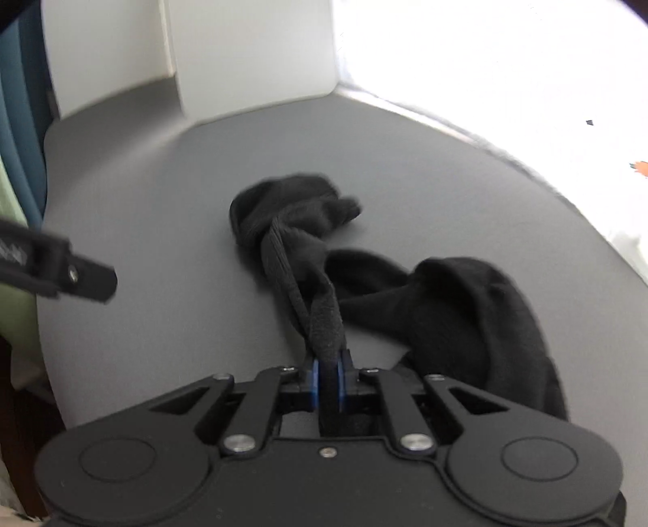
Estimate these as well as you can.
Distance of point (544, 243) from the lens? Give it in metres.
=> I'd estimate 0.332 m.
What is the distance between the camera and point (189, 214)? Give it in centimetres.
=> It's roughly 31.3 cm from the lens.
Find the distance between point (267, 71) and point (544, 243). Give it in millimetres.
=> Around 593 mm.
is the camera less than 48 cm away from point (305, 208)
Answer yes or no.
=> yes
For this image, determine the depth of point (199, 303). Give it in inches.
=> Roughly 9.4 in from the viewpoint.
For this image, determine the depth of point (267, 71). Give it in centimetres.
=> 50.4 cm or so.
